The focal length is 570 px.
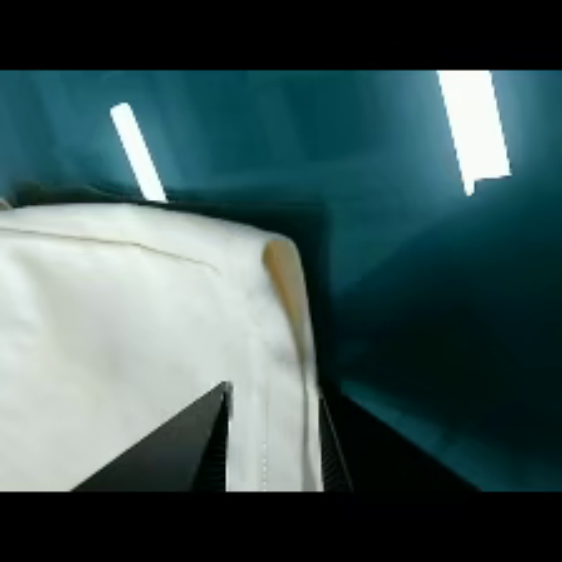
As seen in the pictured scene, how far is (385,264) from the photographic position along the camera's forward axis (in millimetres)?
138

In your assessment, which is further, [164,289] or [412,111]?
[164,289]

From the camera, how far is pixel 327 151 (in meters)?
0.133

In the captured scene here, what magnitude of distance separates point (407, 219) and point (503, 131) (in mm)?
26

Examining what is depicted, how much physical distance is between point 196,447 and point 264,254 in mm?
48

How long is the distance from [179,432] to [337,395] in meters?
0.048

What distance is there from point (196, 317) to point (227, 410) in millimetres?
28

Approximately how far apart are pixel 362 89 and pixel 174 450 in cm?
8.5

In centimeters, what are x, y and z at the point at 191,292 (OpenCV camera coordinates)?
(-1.4, -0.6, 15.9)

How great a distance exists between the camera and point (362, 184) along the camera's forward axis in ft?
0.431

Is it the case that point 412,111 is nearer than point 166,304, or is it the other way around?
point 412,111

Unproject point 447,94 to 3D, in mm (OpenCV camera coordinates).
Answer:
(40, -42, 112)

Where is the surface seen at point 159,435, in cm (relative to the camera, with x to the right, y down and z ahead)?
(-1.9, 2.7, 12.7)

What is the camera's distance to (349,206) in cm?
13.6

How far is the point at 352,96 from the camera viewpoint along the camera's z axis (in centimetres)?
12.3

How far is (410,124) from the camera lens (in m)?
0.119

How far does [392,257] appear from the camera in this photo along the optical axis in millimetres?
136

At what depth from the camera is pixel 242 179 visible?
15.1cm

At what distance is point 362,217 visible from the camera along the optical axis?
13.5 cm
